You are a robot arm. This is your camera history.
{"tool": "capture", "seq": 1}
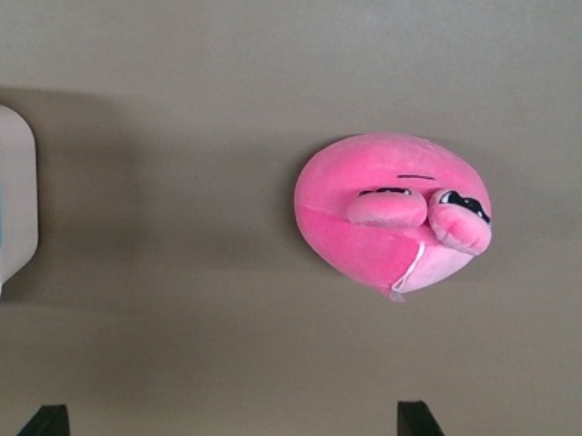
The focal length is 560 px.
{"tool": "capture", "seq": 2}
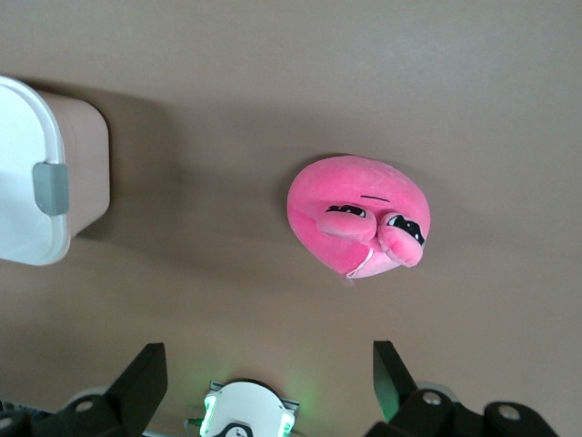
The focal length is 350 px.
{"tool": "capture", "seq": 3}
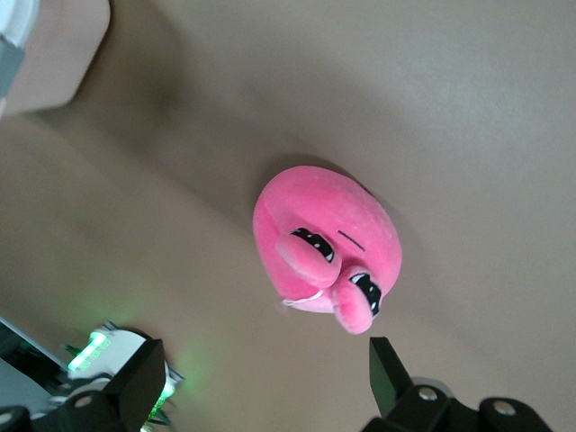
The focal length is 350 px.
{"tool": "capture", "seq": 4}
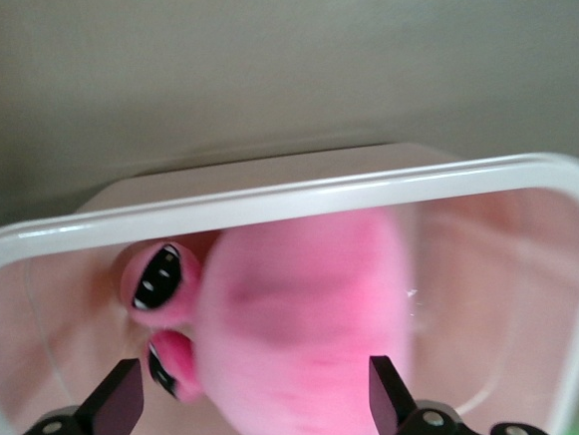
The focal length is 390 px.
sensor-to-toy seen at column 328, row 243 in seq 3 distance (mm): 326
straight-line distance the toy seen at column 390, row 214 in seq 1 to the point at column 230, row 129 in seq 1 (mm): 251
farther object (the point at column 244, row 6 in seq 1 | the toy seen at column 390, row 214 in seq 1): point at column 244, row 6 in seq 1
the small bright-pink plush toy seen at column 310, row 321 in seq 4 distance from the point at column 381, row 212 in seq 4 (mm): 70
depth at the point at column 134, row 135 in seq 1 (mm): 618
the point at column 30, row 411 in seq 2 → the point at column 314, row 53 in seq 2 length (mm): 1023
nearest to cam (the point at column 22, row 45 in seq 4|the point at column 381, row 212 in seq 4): point at column 381, row 212 in seq 4
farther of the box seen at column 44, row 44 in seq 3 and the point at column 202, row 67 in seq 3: point at column 202, row 67 in seq 3
